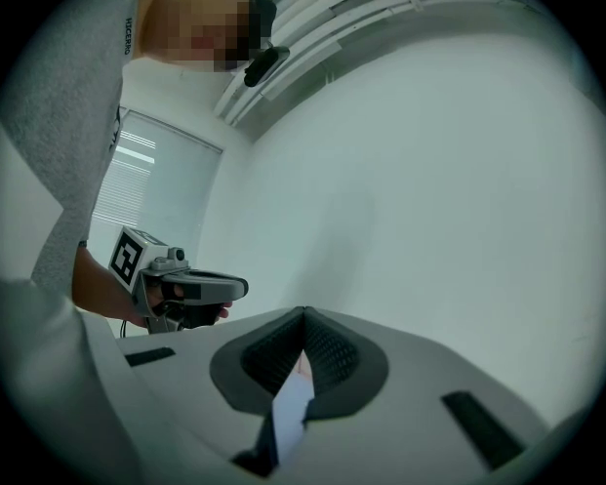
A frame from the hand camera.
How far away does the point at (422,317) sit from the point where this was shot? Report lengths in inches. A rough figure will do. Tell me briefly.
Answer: About 12 inches from the camera.
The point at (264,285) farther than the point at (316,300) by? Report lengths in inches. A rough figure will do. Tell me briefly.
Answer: 8 inches more distance.
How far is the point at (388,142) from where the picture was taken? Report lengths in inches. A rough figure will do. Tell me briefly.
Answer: About 17 inches.
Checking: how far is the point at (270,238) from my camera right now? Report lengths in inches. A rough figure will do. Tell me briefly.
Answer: About 30 inches from the camera.
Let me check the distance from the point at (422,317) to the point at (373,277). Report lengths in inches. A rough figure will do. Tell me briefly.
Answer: approx 7 inches
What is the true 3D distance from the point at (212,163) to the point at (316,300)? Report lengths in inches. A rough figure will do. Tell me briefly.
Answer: Around 55 inches, point to point.
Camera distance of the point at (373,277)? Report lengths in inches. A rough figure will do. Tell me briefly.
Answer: Maybe 16 inches.
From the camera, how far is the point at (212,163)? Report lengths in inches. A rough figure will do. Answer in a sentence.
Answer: That's 44 inches.
